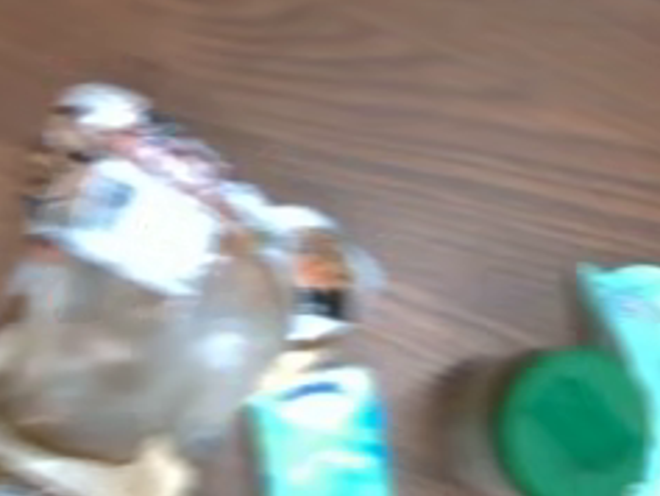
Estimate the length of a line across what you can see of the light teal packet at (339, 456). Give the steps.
True span ≈ 5.3 cm
Endpoints: (263, 466), (387, 451)
Span in the image = sqrt((387 - 263)^2 + (466 - 451)^2) = 125 px
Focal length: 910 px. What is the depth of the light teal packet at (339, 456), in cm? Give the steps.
Depth = focal length * true span / span in the image = 910 * 5.3 / 125 = 38.6 cm
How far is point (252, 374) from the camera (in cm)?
36.8
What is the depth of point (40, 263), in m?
0.365
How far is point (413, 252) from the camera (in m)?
0.440
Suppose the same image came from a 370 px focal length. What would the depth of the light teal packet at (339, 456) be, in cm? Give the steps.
Depth = focal length * true span / span in the image = 370 * 5.3 / 125 = 15.7 cm
